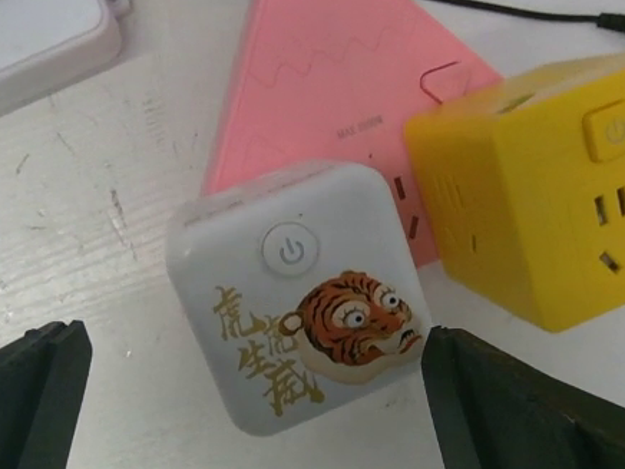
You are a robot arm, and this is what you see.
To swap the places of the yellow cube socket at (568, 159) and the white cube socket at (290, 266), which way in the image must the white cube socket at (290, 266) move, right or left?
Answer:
right
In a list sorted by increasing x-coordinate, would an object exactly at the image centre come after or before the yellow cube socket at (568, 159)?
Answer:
before
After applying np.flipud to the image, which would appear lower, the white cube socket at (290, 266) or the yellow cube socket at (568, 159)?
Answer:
the yellow cube socket
